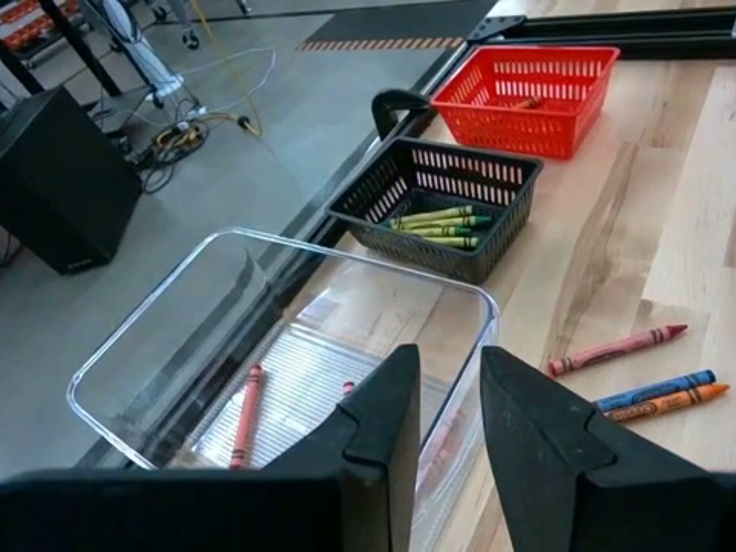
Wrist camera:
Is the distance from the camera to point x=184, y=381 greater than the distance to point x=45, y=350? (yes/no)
No
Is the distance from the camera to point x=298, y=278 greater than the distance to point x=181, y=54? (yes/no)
No
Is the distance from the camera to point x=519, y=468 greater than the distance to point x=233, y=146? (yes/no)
No
